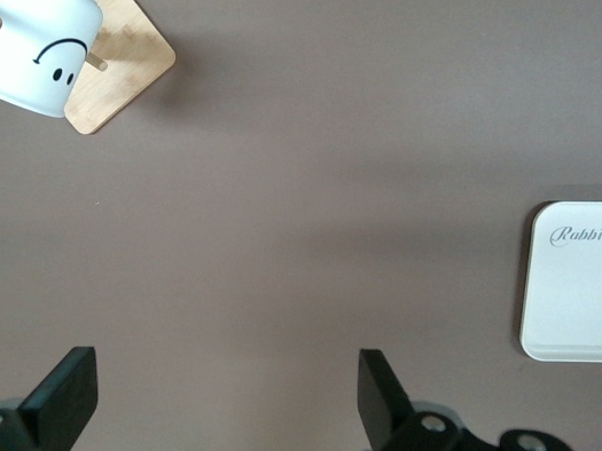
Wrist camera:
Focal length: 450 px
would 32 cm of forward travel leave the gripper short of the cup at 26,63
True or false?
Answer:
false
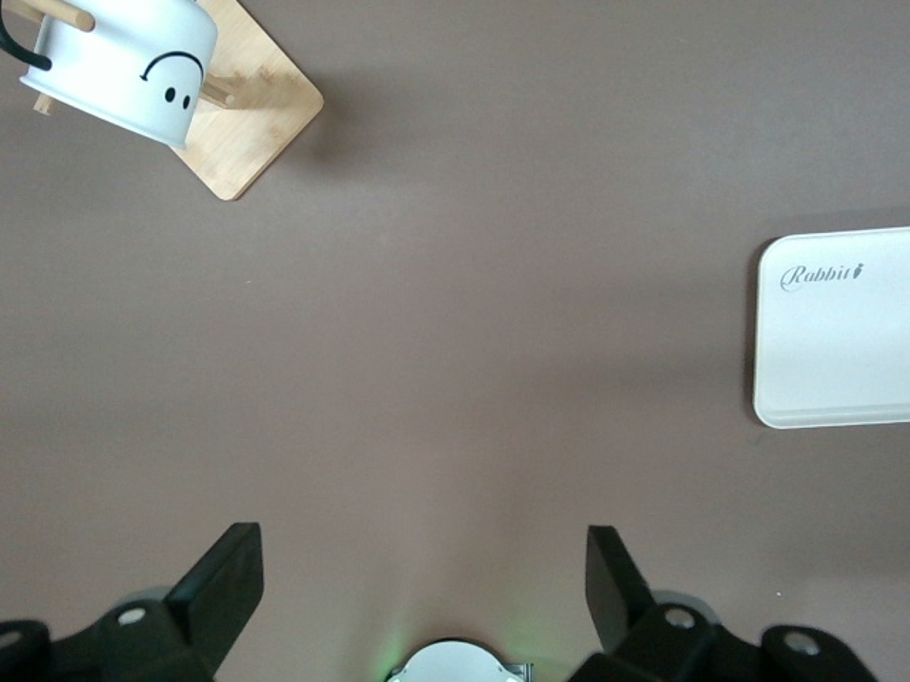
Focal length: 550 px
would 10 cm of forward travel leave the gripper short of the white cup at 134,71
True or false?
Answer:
true
